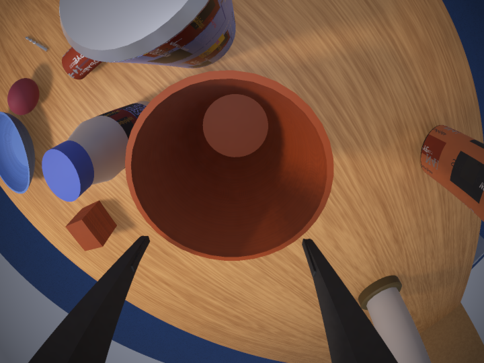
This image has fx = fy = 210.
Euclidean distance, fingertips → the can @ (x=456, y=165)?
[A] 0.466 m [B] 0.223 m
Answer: B
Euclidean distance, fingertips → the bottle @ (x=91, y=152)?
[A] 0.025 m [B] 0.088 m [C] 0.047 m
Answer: B
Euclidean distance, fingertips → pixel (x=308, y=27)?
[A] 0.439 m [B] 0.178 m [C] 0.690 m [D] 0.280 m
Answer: B
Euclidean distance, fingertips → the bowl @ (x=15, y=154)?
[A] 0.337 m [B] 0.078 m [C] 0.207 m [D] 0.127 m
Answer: A
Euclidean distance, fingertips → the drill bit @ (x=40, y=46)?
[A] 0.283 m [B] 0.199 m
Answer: A
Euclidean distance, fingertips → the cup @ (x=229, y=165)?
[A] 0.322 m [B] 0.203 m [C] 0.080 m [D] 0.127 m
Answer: C
